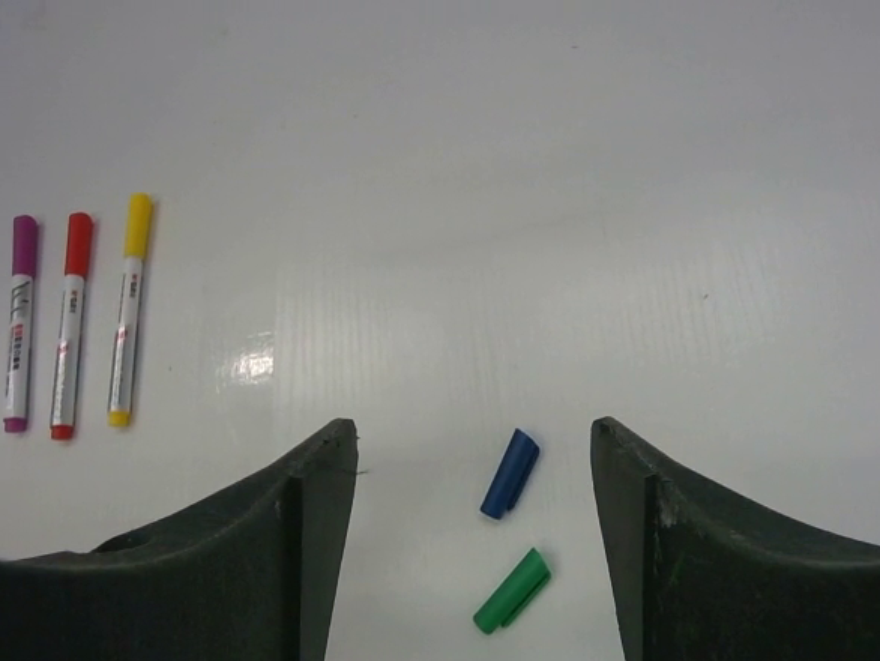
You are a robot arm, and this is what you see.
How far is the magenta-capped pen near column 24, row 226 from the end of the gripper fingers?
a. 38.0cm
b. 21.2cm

a.

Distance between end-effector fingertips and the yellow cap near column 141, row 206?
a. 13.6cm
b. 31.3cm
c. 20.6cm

b.

